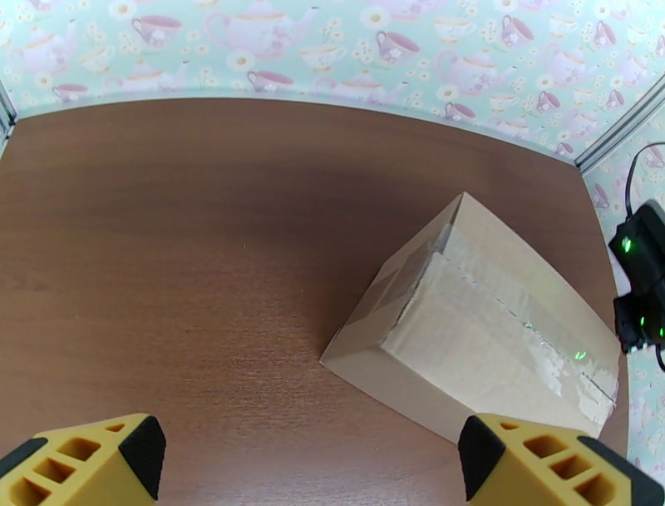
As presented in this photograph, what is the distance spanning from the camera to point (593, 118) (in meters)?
0.49

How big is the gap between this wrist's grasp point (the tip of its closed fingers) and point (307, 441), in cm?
24.7

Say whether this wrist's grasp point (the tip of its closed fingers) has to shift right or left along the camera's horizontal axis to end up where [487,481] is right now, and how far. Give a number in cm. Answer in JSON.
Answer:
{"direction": "right", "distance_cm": 4.4}

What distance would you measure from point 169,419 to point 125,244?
18.5cm

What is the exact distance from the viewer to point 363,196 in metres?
0.41

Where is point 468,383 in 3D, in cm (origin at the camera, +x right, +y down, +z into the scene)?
(9.2, 7.3, 18.5)

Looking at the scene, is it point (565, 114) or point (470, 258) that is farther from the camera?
point (565, 114)

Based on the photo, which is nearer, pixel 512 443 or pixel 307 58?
pixel 512 443

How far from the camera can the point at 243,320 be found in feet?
1.09

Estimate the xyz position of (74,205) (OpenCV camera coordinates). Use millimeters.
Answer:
(-283, -66, 332)

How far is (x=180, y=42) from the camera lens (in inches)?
14.32

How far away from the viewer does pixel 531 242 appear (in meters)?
0.46

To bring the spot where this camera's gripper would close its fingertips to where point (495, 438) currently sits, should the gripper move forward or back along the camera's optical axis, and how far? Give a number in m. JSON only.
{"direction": "back", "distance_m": 0.020}

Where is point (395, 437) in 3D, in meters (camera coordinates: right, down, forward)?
(0.083, 0.181, 0.321)

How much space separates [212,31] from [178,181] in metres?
0.20

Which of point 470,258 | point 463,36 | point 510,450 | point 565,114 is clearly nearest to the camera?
point 510,450

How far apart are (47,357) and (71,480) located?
0.32m

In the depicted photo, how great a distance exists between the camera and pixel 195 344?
0.32 m

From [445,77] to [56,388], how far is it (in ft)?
2.13

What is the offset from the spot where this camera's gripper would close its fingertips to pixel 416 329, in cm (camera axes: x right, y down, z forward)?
(5.4, -1.0, 9.8)

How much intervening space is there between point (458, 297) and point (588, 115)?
636 mm

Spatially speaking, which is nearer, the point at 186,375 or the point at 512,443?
the point at 512,443

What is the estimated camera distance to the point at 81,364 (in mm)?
279

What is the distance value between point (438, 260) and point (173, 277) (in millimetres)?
253

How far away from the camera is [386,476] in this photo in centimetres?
30.4

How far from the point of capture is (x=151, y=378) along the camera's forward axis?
0.963ft

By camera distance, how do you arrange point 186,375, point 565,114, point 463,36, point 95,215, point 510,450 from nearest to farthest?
1. point 510,450
2. point 186,375
3. point 95,215
4. point 463,36
5. point 565,114
